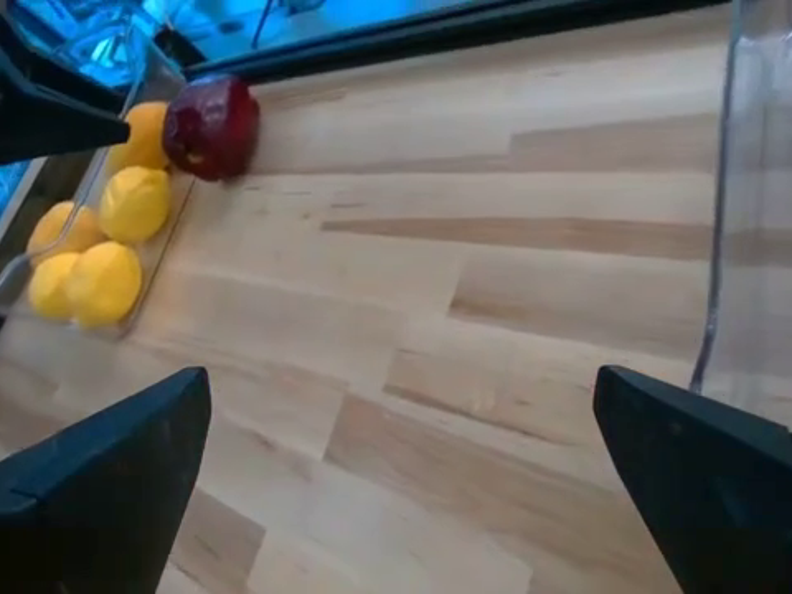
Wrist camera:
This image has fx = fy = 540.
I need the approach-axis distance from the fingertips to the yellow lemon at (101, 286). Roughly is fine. Approx. 30 centimetres.
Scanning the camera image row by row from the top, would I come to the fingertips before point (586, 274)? No.
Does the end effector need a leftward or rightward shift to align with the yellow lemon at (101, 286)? Left.
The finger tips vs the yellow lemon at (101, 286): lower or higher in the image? Lower.
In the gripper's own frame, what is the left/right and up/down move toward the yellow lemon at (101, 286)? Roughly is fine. 22 centimetres to the left / 8 centimetres down.
